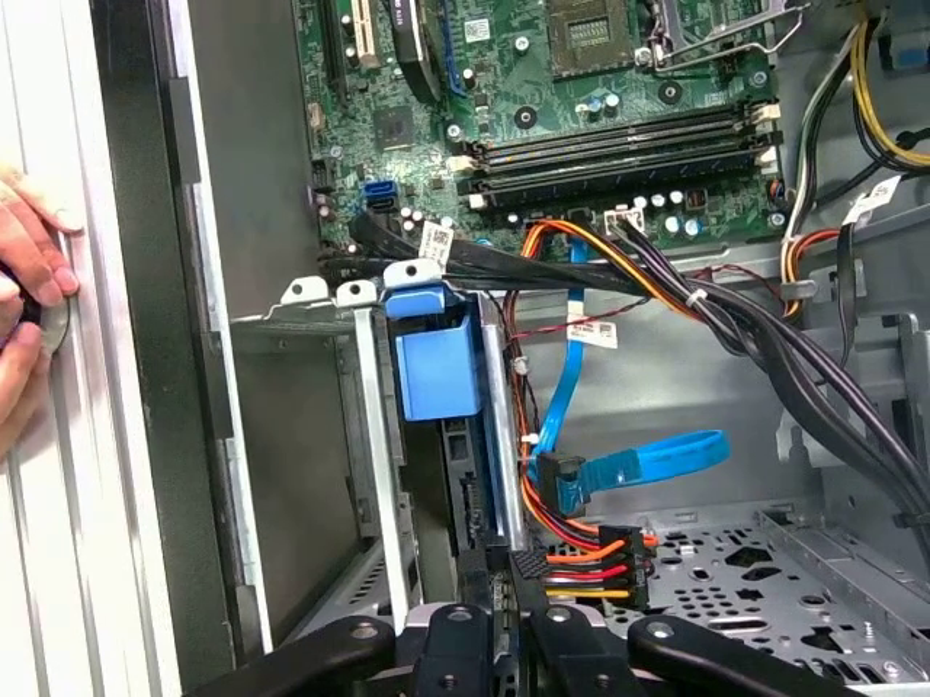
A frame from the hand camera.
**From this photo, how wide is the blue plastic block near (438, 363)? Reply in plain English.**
About 0.023 m across.

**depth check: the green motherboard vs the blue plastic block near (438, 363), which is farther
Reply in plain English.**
Farther: the green motherboard

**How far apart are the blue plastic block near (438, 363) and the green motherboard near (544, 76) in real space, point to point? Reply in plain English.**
That's roughly 0.208 m.

